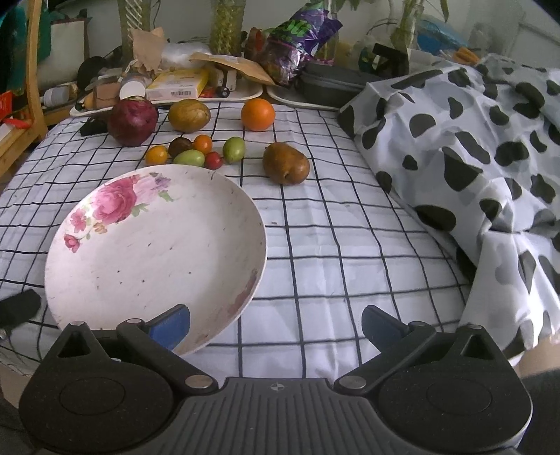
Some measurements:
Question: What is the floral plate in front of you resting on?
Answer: The floral plate is resting on a striped cloth.

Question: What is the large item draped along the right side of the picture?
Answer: It is a cloth with a cow-spot pattern.

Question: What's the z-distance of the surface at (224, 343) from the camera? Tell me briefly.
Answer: Roughly 184 mm.

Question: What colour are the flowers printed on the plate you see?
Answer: Mostly pink.

